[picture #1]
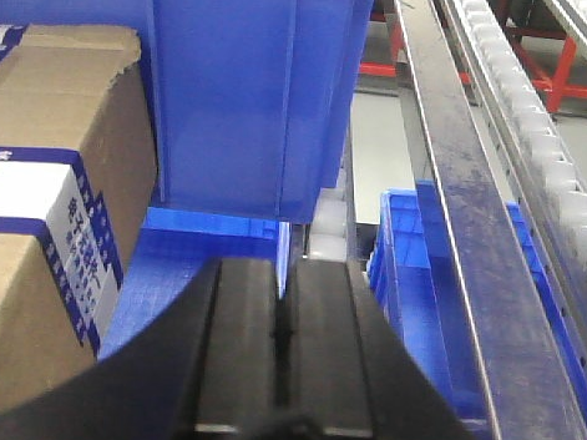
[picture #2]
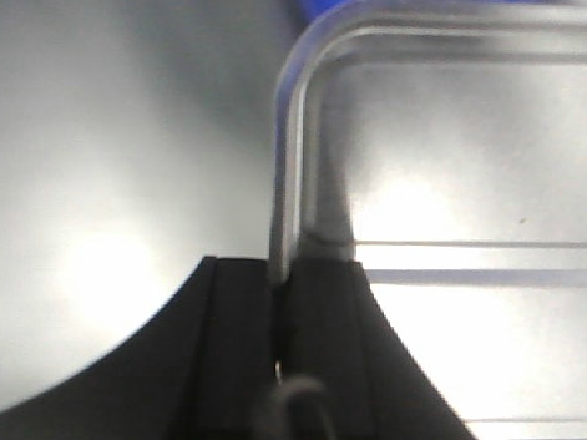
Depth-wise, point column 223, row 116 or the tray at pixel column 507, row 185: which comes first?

tray at pixel column 507, row 185

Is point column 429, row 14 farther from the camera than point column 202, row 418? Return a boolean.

true

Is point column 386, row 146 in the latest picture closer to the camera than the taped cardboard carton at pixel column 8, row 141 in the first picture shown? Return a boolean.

true

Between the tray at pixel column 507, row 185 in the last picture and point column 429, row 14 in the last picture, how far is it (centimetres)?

4.1

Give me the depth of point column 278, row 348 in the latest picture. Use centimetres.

9.9

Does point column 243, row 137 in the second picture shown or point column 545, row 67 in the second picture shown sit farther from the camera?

point column 243, row 137 in the second picture shown

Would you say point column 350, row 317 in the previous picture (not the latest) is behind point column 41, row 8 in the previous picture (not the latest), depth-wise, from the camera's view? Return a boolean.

false

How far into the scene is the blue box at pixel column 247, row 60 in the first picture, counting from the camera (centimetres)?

29.6

